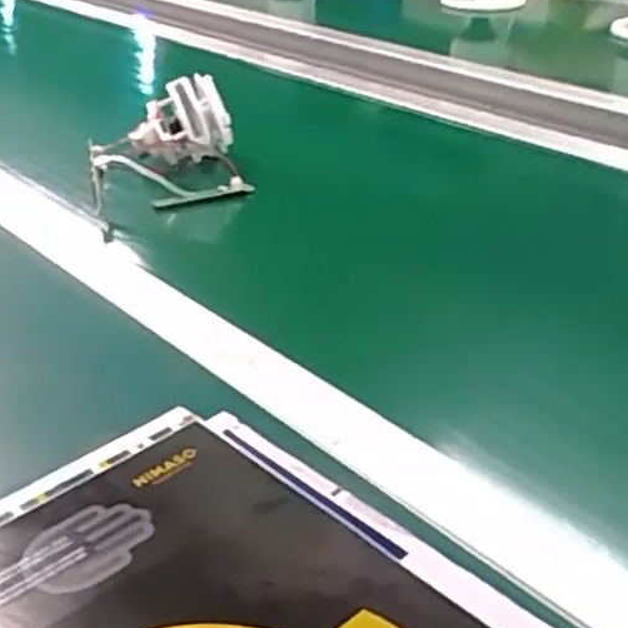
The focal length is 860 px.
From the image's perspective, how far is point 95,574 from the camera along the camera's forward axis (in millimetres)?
345

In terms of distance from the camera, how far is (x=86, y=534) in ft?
1.198

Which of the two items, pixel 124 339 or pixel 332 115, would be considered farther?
pixel 332 115

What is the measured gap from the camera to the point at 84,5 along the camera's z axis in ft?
4.394

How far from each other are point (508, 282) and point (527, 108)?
0.563 feet

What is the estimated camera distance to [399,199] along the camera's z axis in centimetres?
87.3

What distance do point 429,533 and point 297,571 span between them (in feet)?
0.201

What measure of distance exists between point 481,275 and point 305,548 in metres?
0.539

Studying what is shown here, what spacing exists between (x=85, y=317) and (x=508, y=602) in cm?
33.3

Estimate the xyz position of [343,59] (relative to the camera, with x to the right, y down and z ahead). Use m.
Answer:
(0.033, -0.300, 1.063)

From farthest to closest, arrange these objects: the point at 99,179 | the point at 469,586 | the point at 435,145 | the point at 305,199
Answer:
1. the point at 305,199
2. the point at 435,145
3. the point at 99,179
4. the point at 469,586

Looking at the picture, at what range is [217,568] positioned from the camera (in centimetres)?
34.5

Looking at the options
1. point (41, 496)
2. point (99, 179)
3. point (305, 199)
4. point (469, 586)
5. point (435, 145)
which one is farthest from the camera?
point (305, 199)

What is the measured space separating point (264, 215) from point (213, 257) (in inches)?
3.06

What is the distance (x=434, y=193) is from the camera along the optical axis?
84.9 centimetres

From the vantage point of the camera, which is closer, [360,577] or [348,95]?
[360,577]

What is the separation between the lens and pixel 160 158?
29.41 inches

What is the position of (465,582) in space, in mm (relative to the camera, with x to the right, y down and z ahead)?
(60, 106, 335)

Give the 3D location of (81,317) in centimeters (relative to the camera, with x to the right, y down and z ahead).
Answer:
(-15.1, 0.2, 54.9)

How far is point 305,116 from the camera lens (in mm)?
921

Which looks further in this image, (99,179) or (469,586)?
(99,179)

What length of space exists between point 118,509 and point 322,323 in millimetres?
631

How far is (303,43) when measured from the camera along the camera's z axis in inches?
43.88
